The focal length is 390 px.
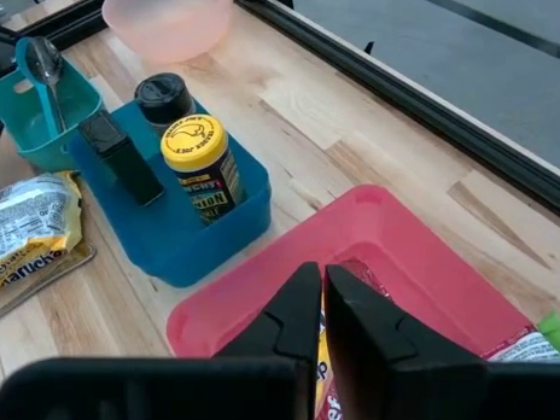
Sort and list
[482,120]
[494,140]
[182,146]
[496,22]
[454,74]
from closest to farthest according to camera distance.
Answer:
[182,146]
[494,140]
[482,120]
[454,74]
[496,22]

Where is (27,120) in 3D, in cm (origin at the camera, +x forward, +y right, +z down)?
(49.5, -31.6, -11.2)

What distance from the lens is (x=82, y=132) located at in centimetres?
35.8

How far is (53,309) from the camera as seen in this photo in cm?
35.7

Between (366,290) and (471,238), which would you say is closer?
(366,290)

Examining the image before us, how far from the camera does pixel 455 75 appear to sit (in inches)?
66.21

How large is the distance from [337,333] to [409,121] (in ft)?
1.22

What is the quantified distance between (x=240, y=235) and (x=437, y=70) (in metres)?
1.69

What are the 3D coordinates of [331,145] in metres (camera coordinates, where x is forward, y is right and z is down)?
(0.413, 0.054, -0.068)

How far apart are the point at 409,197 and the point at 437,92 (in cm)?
146.8

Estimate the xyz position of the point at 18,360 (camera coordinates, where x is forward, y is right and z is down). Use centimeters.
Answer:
(33.5, -22.3, 12.8)

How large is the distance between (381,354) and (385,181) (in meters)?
0.33

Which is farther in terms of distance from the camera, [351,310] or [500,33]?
[500,33]

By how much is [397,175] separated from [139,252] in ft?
0.82

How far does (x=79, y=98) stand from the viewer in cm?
48.2

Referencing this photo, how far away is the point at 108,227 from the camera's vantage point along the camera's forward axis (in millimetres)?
399

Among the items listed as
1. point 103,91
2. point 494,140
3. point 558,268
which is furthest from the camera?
point 103,91

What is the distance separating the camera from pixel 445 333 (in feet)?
0.96

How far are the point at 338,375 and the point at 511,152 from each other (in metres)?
0.34

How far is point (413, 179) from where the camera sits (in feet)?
1.23

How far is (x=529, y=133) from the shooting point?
4.734 feet

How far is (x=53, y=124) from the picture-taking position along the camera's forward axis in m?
0.45

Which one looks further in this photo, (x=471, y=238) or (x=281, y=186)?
(x=281, y=186)
